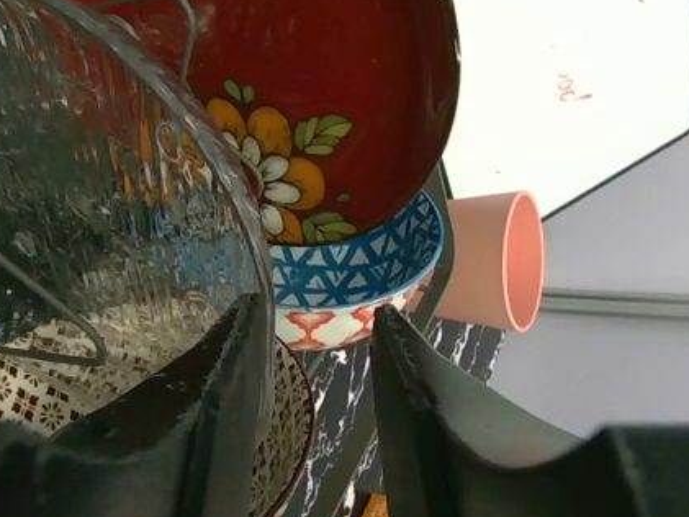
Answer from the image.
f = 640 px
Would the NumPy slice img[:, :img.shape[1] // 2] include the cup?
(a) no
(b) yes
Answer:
a
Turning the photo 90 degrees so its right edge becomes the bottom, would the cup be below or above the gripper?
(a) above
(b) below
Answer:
b
